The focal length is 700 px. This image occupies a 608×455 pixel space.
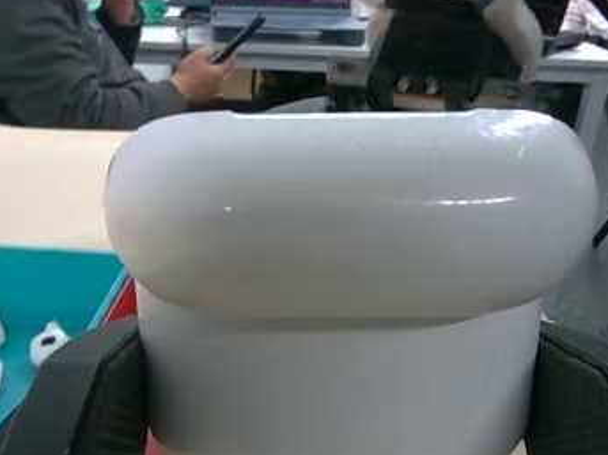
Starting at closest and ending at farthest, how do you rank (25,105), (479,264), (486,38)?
(479,264) < (486,38) < (25,105)

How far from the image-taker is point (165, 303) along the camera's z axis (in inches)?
3.27

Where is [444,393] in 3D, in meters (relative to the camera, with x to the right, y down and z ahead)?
(0.017, 0.020, 0.084)

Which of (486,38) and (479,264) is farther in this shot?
(486,38)

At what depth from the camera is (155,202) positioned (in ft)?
0.245

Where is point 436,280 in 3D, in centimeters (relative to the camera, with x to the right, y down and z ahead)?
(1.4, 0.6, 7.5)

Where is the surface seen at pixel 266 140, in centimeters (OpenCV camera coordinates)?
(-0.4, -0.9, 7.7)

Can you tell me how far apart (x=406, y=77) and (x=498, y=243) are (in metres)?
0.200

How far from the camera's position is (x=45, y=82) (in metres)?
0.956

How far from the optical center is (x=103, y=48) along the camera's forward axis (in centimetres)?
106.2

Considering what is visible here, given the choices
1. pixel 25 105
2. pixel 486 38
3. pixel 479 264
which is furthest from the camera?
pixel 25 105

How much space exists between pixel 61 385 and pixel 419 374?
0.041 metres

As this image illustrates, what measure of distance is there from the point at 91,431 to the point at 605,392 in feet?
0.175

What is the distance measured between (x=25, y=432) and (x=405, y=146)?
0.049 m

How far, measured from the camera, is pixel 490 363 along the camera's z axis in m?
0.084

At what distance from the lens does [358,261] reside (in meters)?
0.074

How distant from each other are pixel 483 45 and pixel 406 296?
20.6 centimetres

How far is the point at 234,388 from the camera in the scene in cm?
8.4

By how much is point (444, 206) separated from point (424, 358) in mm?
20

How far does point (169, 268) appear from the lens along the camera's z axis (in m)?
0.076

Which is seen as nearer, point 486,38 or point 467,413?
point 467,413

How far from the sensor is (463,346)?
8.3cm

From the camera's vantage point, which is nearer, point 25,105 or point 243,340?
point 243,340
